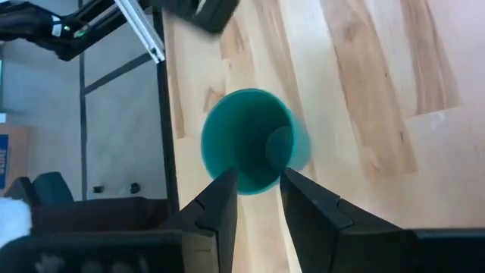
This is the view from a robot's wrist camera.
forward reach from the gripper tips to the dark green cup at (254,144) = 0.143 metres
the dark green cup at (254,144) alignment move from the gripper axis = right by 0.003 metres, down by 0.044 metres
